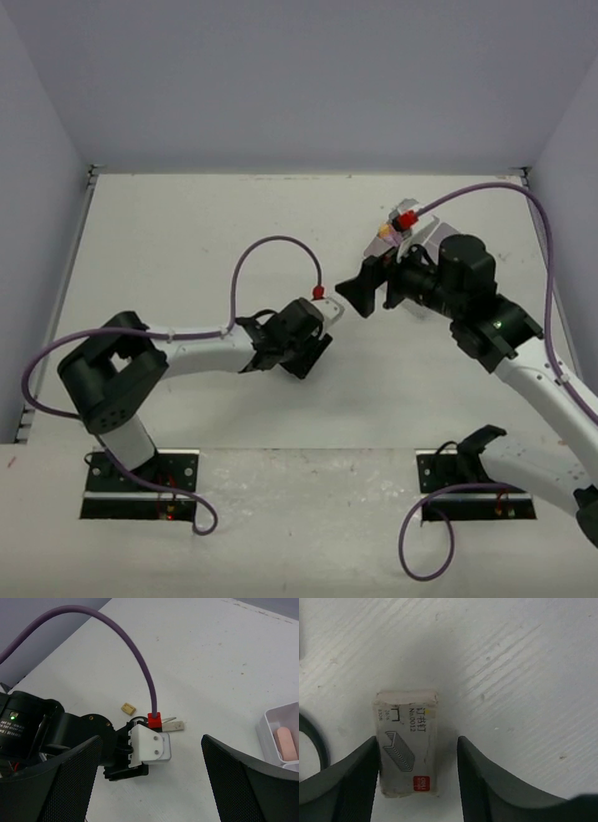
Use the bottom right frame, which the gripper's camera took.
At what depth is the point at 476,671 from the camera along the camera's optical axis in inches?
5.65

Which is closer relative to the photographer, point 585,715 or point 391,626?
point 391,626

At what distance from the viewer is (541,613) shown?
138 millimetres

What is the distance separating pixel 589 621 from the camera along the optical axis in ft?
0.464

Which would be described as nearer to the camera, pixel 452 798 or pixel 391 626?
pixel 391 626

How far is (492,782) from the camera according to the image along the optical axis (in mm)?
86

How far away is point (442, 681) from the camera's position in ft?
0.471

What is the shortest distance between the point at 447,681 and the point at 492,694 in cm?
2.5

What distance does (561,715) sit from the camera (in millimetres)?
154

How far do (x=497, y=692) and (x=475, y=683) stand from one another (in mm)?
13

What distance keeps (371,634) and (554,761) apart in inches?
4.81

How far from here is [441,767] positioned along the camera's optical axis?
0.516 ft

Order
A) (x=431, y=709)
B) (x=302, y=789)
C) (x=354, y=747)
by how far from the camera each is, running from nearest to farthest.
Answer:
(x=302, y=789) < (x=431, y=709) < (x=354, y=747)

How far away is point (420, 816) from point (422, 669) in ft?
0.290

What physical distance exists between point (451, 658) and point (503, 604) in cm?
3.6

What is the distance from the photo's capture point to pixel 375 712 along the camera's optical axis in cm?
12.8

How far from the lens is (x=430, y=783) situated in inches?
5.42

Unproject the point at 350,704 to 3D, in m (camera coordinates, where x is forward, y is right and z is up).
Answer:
(0.143, -0.052, 0.003)

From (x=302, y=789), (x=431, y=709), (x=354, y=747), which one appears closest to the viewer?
(x=302, y=789)

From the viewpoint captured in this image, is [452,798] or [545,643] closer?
[545,643]

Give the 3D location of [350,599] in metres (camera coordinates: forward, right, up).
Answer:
(0.129, -0.047, 0.053)

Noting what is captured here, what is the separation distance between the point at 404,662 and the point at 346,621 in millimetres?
35

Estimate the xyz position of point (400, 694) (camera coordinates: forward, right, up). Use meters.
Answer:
(0.137, -0.024, 0.007)
